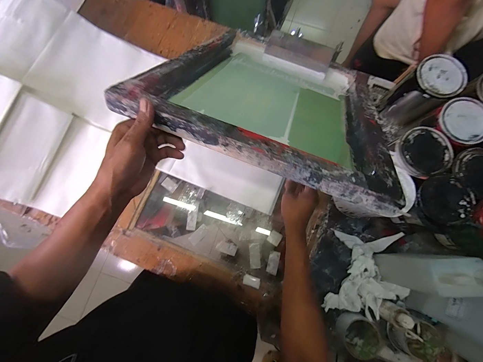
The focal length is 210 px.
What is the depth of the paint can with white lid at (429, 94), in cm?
55.3
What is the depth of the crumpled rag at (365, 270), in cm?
53.8
